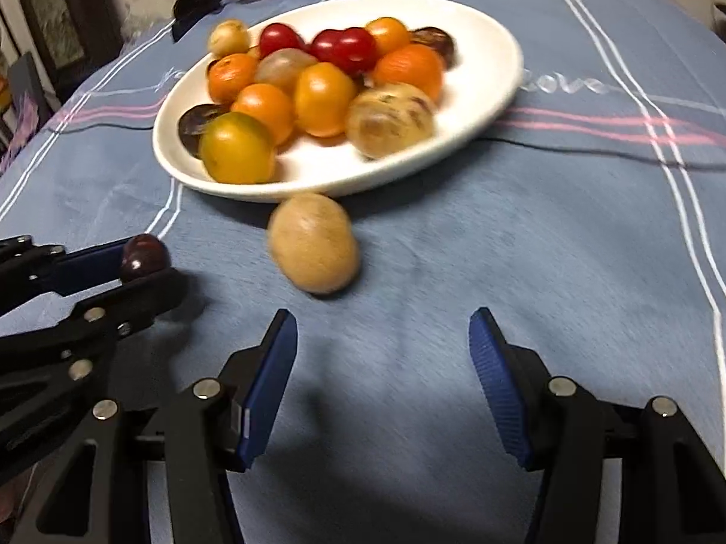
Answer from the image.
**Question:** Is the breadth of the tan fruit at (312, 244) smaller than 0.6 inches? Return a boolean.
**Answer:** False

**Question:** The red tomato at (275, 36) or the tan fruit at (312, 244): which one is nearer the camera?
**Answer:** The tan fruit

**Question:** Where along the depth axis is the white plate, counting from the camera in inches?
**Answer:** ~8.6 inches

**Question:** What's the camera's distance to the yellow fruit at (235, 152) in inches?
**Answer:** ~6.4 inches

